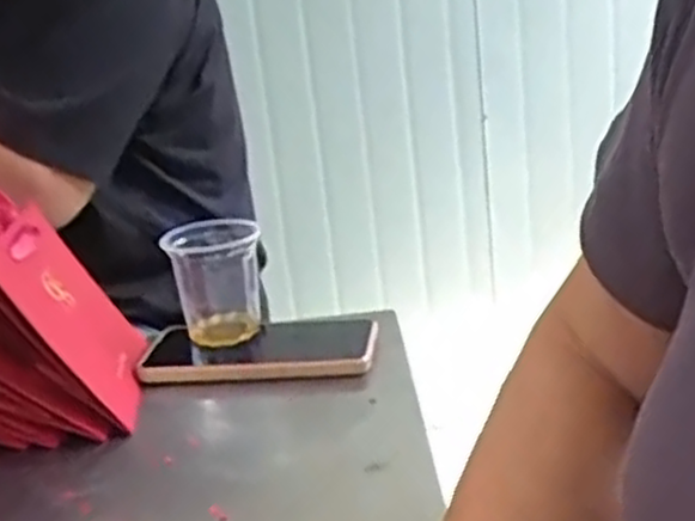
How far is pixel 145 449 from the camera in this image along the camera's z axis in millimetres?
549

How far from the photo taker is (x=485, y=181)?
617mm

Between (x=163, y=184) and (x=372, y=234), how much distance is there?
20.45 inches

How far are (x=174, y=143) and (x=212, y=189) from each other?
0.08m

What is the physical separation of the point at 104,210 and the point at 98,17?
0.660 feet

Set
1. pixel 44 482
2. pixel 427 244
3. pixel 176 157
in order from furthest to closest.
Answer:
pixel 176 157 → pixel 427 244 → pixel 44 482

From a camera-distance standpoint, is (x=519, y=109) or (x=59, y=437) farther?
(x=519, y=109)

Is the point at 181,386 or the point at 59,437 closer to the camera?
the point at 59,437

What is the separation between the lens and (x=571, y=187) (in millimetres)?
659

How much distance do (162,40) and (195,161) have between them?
0.15m

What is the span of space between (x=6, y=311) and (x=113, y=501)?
133 millimetres

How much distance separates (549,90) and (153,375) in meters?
0.34

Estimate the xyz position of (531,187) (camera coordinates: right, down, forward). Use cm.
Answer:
(13.2, -5.3, 64.1)

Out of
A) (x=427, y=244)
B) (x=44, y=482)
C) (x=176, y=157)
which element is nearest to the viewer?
(x=44, y=482)

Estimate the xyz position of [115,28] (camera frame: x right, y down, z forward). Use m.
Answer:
(-0.245, -0.245, 0.953)

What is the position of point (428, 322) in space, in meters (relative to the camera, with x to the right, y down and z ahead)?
(0.054, 0.041, 0.600)

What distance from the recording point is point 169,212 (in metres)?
1.04

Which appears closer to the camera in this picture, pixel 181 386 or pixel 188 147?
pixel 181 386

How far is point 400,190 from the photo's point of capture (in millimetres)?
571

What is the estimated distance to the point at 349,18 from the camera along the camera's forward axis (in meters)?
0.52

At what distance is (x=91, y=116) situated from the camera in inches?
36.71

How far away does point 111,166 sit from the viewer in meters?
0.94

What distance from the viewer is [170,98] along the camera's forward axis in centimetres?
102.4
